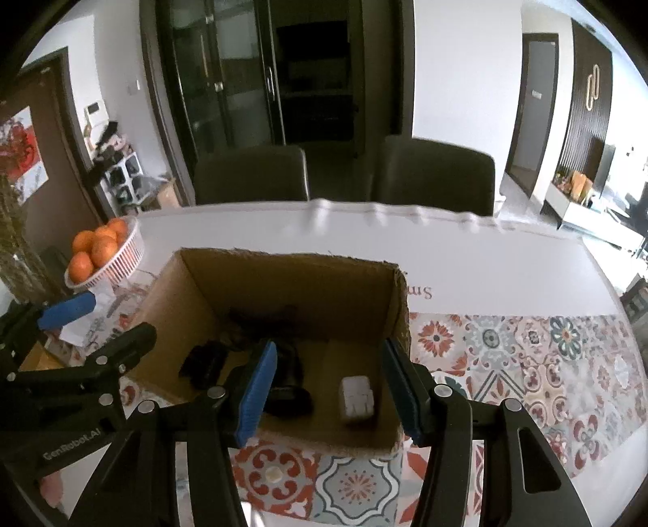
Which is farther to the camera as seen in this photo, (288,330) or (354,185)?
(354,185)

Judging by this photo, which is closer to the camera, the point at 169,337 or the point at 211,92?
the point at 169,337

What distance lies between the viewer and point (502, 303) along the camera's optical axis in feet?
1.126

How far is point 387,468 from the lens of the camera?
0.686 feet

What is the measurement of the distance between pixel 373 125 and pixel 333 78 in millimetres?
387

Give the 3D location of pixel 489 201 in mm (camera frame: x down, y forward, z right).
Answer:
(-232, 610, 483)

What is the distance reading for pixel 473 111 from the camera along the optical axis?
90.8cm

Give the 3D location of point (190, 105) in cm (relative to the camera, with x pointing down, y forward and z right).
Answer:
(-113.3, 115.3, -89.7)

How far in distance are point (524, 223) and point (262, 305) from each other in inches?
25.62

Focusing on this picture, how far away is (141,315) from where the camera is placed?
0.610 feet

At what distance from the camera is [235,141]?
4.465 ft

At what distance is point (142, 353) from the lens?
0.112m

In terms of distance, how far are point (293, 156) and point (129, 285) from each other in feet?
1.607

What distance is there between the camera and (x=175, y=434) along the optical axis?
2.36 inches

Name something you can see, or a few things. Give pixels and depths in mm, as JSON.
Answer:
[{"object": "white charger block", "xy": [356, 399], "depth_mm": 217}, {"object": "open cardboard box", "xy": [195, 279], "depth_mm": 264}, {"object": "tiled mat", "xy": [526, 356], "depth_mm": 272}]

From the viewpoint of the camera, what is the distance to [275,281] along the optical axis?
0.240 meters

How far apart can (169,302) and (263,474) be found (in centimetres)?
21.6

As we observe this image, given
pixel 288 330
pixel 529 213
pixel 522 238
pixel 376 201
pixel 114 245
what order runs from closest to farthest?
pixel 288 330 < pixel 114 245 < pixel 522 238 < pixel 376 201 < pixel 529 213
